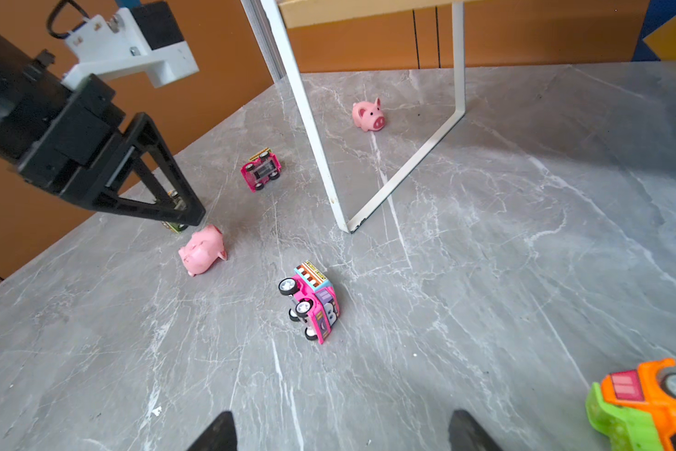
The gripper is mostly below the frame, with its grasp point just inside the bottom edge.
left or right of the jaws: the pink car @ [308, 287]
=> left
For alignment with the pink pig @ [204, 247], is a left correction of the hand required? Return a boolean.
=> true
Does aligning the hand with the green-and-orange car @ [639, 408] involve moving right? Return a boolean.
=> true
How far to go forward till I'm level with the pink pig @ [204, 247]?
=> 19.7 cm
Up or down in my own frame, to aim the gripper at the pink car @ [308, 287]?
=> down
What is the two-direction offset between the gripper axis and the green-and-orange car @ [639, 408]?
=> right: 11.9 cm / down: 2.1 cm
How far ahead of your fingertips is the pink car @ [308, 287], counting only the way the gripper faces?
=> 12.1 cm
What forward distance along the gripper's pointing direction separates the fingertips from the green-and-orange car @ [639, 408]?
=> 2.0 cm
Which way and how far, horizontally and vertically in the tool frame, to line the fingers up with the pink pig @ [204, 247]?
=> left: 12.5 cm / down: 4.1 cm
